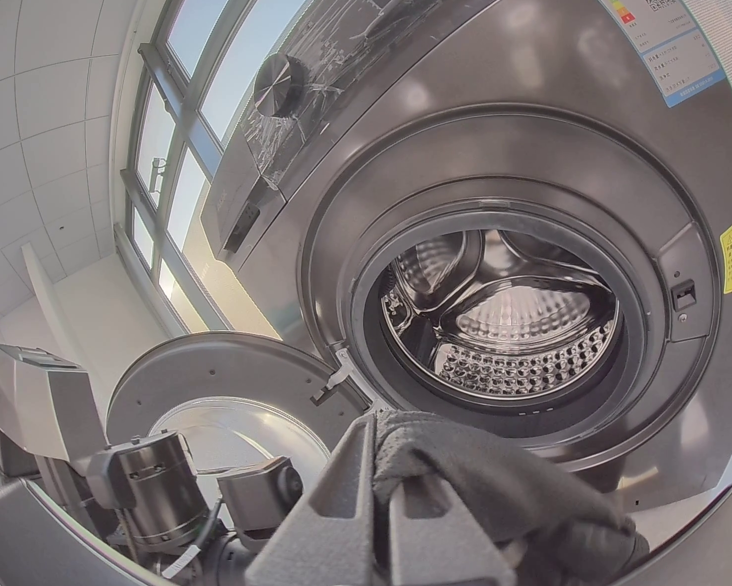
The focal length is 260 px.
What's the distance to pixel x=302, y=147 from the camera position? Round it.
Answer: Roughly 21 cm.
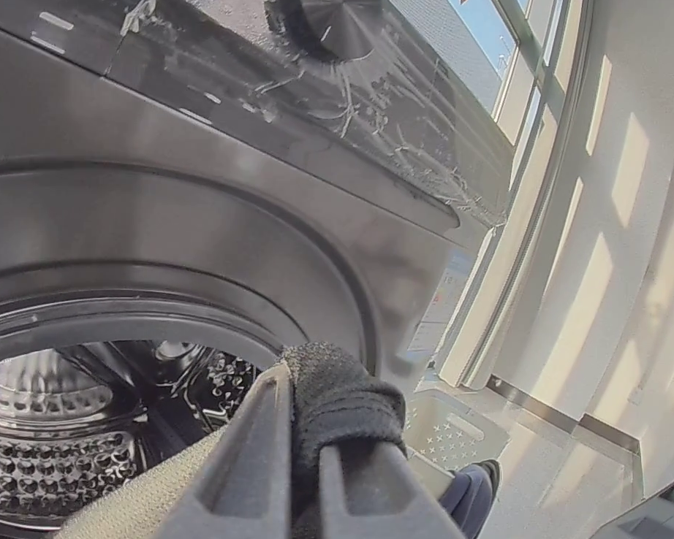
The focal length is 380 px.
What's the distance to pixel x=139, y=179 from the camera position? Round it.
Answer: Roughly 15 cm.
